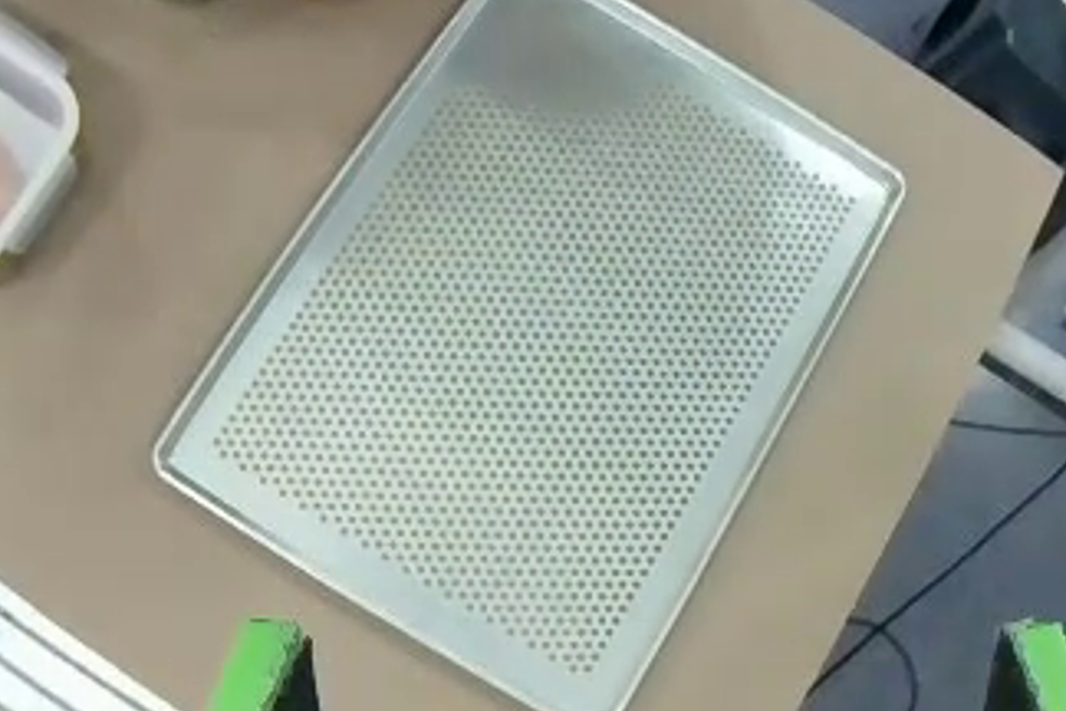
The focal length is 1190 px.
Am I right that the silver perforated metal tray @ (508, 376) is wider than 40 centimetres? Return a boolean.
False
